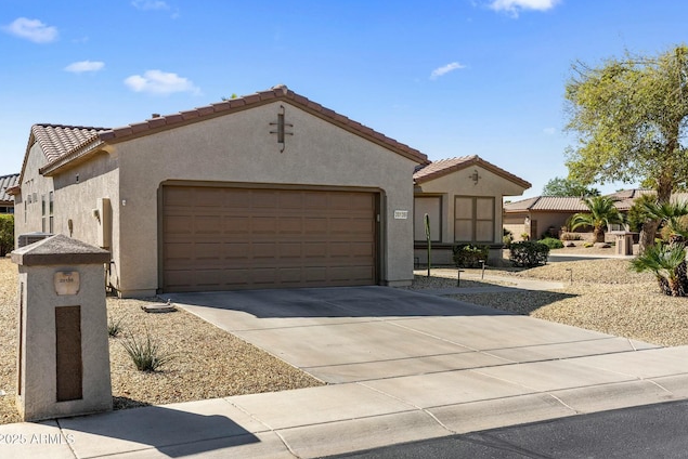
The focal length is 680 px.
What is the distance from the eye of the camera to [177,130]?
14.5 m

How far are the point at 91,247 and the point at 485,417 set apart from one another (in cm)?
432

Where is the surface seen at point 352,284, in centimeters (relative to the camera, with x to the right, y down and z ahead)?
(21, 135, 1683)

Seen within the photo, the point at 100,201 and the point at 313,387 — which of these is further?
the point at 100,201

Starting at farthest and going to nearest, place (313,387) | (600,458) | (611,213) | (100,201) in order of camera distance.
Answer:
(611,213), (100,201), (313,387), (600,458)

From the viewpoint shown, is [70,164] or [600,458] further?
[70,164]

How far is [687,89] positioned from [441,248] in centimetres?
1005

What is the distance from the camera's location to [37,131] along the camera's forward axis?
25223mm

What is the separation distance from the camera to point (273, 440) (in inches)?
237

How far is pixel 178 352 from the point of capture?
9187 millimetres

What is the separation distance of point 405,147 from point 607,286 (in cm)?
651

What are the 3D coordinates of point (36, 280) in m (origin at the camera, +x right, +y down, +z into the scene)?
(-2.90, 0.49, 6.42)

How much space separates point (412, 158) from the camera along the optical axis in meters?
17.2

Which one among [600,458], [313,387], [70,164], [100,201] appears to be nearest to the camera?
[600,458]

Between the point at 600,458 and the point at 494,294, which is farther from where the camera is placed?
the point at 494,294

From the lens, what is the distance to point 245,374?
8.22 metres

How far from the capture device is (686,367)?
920 centimetres

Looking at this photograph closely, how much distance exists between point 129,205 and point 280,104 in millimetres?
4064

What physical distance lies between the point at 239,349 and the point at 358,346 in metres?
1.75

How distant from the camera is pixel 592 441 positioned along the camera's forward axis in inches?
247

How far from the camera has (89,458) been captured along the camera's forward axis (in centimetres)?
549

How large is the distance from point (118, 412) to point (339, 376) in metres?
2.74

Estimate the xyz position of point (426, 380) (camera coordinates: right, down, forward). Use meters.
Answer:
(0.99, 1.81, 8.16)
